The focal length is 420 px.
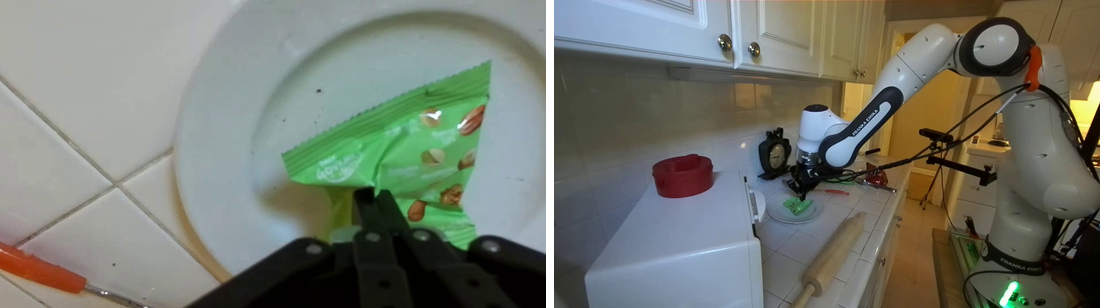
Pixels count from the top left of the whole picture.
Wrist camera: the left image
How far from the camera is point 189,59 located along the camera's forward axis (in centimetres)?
18.8

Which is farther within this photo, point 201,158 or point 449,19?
point 201,158

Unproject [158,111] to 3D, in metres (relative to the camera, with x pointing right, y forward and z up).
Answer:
(-0.053, 0.203, 0.020)

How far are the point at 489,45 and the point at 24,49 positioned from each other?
7.68 inches

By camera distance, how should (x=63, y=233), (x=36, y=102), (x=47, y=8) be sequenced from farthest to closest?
(x=63, y=233), (x=36, y=102), (x=47, y=8)

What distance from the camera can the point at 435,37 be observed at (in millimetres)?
169

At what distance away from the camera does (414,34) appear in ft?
0.553

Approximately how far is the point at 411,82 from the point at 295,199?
8.0cm

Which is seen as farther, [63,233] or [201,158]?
[63,233]

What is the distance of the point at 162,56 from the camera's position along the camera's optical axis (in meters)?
0.188

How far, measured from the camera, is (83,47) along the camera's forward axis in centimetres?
18.8

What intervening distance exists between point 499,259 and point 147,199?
0.177 m

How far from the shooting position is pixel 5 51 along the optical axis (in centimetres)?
19.1

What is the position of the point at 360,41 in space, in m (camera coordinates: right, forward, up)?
(0.035, 0.171, 0.045)

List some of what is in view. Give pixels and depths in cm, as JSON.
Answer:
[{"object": "green packet", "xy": [429, 151], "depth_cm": 15.7}, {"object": "white plate", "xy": [220, 100], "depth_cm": 17.4}]

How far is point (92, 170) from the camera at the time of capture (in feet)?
0.733

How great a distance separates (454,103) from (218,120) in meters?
0.094

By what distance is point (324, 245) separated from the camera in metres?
0.120
